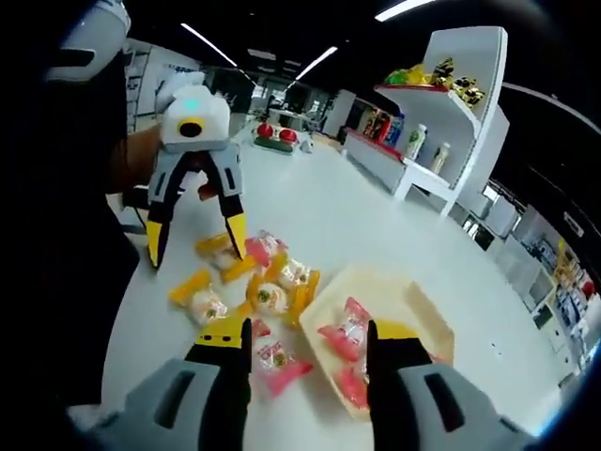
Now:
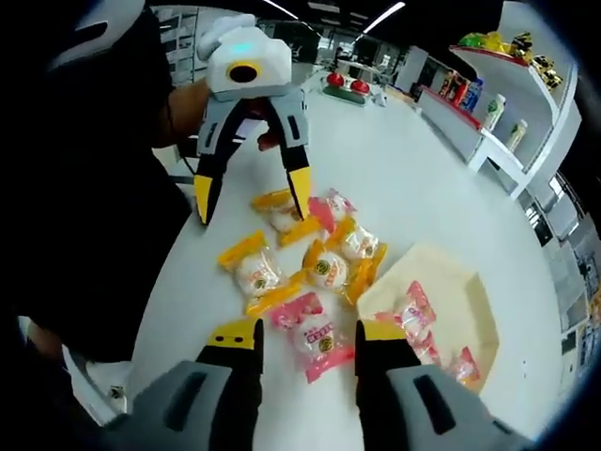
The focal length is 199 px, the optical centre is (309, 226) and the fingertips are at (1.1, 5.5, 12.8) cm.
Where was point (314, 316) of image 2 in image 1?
[263, 337]
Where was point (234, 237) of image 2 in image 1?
[183, 276]
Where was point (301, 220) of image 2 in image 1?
[240, 259]
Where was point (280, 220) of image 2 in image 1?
[221, 260]
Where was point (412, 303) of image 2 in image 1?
[352, 315]
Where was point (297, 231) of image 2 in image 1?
[237, 268]
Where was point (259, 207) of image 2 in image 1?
[202, 250]
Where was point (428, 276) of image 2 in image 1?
[364, 290]
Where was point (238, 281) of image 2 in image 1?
[191, 313]
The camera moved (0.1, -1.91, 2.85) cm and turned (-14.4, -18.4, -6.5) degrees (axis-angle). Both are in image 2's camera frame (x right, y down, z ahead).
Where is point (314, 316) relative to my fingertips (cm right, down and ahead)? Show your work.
Same point in image 1: (263, 337)
Lens distortion: too large to triangulate
Depth: about 14.9 cm
Right of the camera: about 0.4 cm
Down from the camera: about 7.3 cm
Offset = (right, down, depth) - fingertips = (0.4, 7.3, 14.9) - (1.1, 5.5, 12.8) = (-0.7, 1.8, 2.1) cm
Between the fingers? no
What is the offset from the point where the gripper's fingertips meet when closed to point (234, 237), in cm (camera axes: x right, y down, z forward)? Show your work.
Same point in image 1: (183, 276)
Lens distortion: too large to triangulate
Depth: about 19.7 cm
Right of the camera: about -7.8 cm
Down from the camera: about 1.2 cm
Offset = (right, down, depth) - fingertips = (-7.8, 1.2, 19.7) - (1.1, 5.5, 12.8) = (-8.9, -4.3, 6.9) cm
Between the fingers? no
